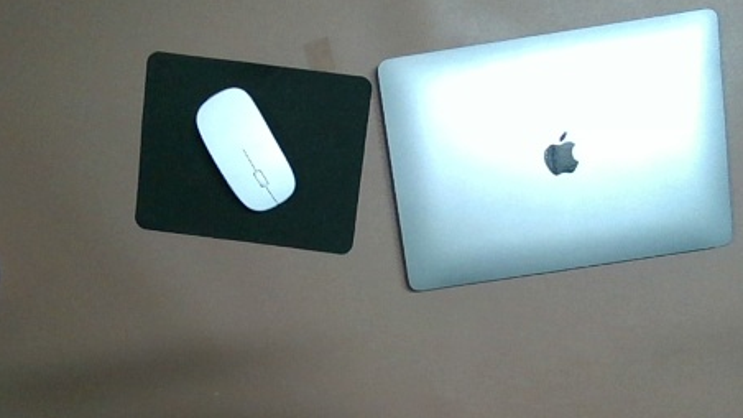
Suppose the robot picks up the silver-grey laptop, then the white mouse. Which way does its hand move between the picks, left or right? left
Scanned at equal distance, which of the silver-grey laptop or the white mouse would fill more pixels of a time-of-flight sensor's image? the silver-grey laptop
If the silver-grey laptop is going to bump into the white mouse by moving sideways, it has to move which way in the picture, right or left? left
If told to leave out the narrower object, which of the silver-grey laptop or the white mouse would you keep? the silver-grey laptop
